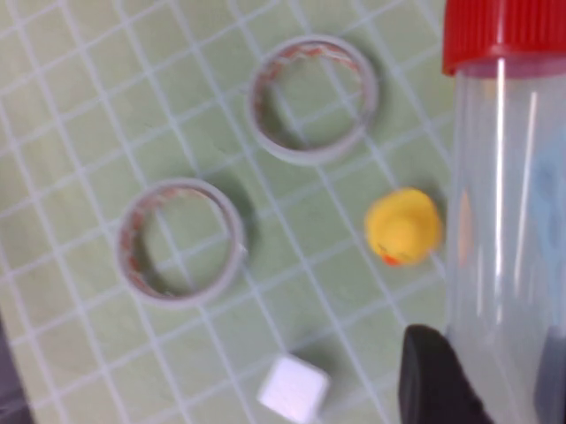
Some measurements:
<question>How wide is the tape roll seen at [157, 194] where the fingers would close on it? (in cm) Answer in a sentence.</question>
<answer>The tape roll seen at [157, 194] has a width of 9.3 cm.</answer>
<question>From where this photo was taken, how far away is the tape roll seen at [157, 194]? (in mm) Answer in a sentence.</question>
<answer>From the viewpoint of this photo, the tape roll seen at [157, 194] is 393 mm away.</answer>
